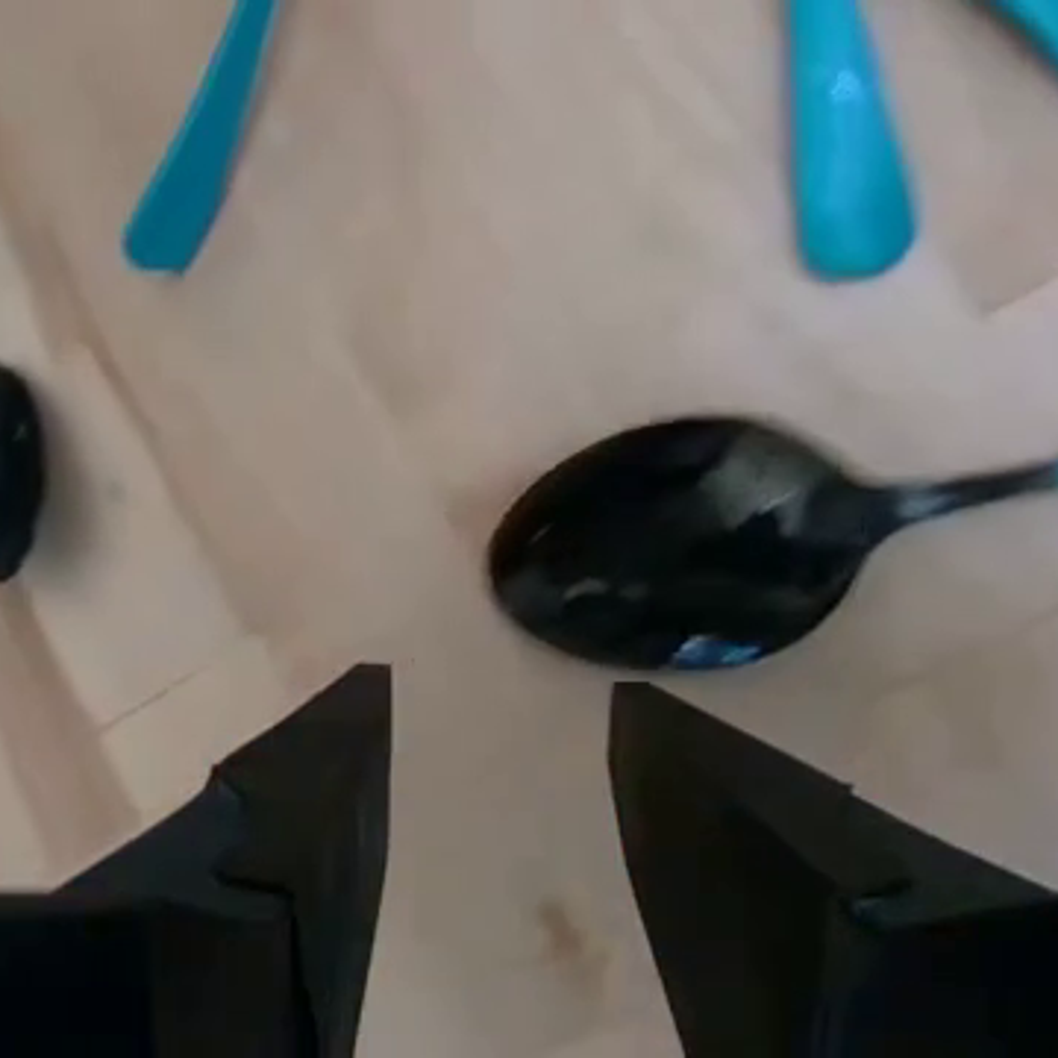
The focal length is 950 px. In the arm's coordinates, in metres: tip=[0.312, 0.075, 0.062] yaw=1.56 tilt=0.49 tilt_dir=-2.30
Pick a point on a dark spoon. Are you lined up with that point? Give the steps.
Dark spoon: pixel (695, 545)
Spot straight below the gripper: (605, 634)
Error right in the picture ≈ 0.015 m
Error up in the picture ≈ 0.015 m
Picture right, in the arm's axes = (cos(yaw), sin(yaw)) = (cos(1.56), sin(1.56)) = (0.011, 1.000)
Picture up, in the arm's axes = (-sin(yaw), cos(yaw)) = (-1.000, 0.011)
Move = error right × picture right + error up × picture up = 0.015 × (0.011, 1.000) + 0.015 × (-1.000, 0.011) = (-0.015, 0.015) m
New position = tip + move = (0.312, 0.075) + (-0.015, 0.015) = (0.297, 0.090) m
Length of the move = √((-0.015)² + 0.015²) = 0.021 m
Lined up (within 0.02 m)? 0.021 ≥ 0.02, so no
